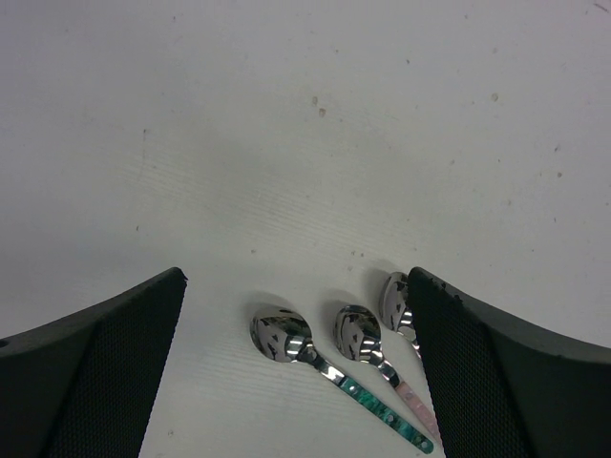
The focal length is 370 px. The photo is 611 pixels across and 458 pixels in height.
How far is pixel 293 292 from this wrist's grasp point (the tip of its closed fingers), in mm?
167

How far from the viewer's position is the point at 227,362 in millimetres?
299

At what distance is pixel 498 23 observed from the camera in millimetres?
367

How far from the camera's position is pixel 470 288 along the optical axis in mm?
356

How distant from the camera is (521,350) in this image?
6.7 cm

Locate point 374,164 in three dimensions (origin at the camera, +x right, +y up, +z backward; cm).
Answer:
(5.6, 6.0, -33.2)

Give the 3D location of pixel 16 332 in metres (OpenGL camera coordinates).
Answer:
(-0.210, -0.072, -0.262)

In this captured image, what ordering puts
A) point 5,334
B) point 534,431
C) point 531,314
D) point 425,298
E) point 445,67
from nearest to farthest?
point 534,431 → point 425,298 → point 5,334 → point 445,67 → point 531,314

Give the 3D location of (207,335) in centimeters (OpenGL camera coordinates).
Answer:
(-8.3, -8.2, -29.5)

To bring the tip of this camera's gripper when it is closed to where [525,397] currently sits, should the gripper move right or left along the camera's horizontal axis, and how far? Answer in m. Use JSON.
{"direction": "right", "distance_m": 0.045}

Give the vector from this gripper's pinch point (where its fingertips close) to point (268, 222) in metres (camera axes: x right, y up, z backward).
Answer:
(-0.027, 0.032, -0.160)

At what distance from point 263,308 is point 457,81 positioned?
0.278 meters

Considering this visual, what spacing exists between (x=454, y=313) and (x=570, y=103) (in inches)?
16.04

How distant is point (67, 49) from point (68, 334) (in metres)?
0.275

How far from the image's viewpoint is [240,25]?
0.304m

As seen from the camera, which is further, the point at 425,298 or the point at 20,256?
the point at 20,256

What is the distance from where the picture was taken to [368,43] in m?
0.332

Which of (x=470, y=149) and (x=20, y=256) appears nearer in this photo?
(x=20, y=256)

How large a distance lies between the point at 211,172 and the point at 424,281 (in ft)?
0.716

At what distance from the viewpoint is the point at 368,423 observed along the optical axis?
0.329 metres

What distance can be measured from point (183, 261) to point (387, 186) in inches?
7.30

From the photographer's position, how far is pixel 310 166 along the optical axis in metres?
0.318

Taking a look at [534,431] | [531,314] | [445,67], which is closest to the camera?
[534,431]

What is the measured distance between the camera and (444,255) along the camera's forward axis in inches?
13.76

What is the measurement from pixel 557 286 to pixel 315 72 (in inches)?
12.75

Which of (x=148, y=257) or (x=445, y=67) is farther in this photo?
(x=445, y=67)

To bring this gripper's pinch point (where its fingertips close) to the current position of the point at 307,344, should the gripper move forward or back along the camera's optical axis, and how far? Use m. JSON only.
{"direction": "forward", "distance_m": 0.150}
